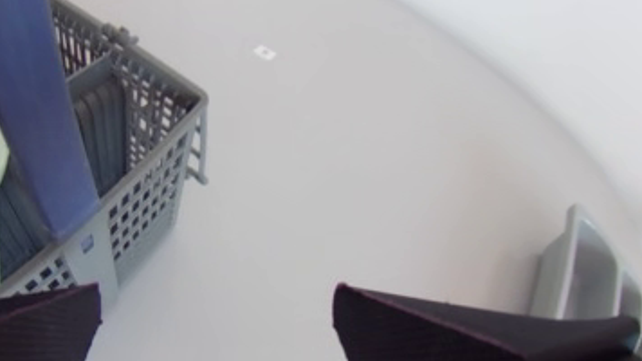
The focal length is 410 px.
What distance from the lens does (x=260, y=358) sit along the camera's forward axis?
0.729 feet

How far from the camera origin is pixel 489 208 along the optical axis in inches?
14.54

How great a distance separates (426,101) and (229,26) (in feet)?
0.706

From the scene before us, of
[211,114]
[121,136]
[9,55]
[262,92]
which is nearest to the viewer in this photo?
[9,55]

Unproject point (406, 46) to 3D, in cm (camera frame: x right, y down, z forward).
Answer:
(10.9, -16.0, 47.4)

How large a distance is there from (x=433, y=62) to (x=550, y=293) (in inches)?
11.78

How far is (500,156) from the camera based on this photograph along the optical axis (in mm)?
423

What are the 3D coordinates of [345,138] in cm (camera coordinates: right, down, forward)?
(2.1, -3.5, 34.5)

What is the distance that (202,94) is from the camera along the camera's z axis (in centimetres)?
15.9

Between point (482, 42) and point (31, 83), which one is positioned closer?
point (31, 83)

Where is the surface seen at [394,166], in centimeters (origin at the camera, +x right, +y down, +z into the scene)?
(6.3, -1.1, 34.8)

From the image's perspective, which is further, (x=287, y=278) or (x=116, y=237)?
(x=287, y=278)

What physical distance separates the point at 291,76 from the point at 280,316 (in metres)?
0.216

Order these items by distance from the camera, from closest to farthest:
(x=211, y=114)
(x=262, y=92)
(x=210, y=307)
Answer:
(x=210, y=307) < (x=211, y=114) < (x=262, y=92)

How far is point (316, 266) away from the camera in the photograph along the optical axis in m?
0.269

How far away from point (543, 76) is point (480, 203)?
0.292m

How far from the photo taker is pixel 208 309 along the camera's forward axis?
0.742 feet

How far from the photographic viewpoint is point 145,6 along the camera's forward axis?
1.164 ft

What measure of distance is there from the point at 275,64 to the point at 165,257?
0.211 metres

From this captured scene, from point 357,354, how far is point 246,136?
23.7cm

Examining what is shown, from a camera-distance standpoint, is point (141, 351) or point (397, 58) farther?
point (397, 58)

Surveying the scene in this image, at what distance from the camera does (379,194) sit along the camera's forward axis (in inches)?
12.78

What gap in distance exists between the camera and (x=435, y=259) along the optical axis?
0.312m
